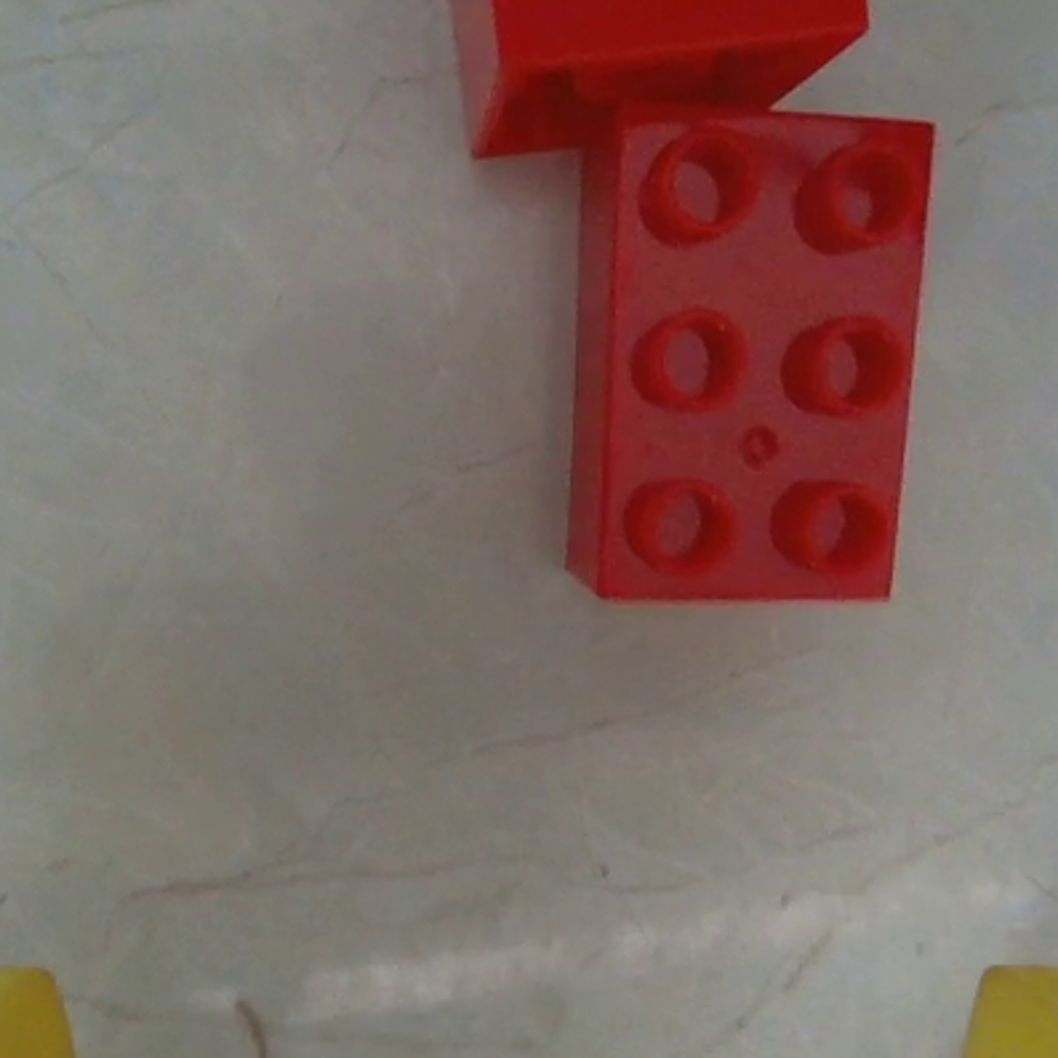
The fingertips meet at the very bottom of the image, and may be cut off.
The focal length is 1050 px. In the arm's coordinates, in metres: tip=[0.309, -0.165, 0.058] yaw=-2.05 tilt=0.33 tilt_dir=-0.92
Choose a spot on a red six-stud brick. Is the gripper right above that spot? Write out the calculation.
Red six-stud brick: pixel (752, 358)
Spot straight below the gripper: (471, 862)
Gap right in the image ≈ 0.026 m
Gap up in the image ≈ 0.059 m
Image right, in the arm's axes = (cos(yaw), sin(yaw)) = (cos(-2.05), sin(-2.05)) = (-0.461, -0.887)
Image up, in the arm's axes = (-sin(yaw), cos(yaw)) = (0.887, -0.461)
Move = gap right * image right + gap up * image up = 0.026 * (-0.461, -0.887) + 0.059 * (0.887, -0.461) = (0.040, -0.050) m
Goal = tip + move = (0.309, -0.165) + (0.040, -0.050) = (0.349, -0.215) m
Length of the move = sqrt(0.040^2 + (-0.050)^2) = 0.064 m
Lined up (within 0.02 m)? 0.064 >= 0.02, so no
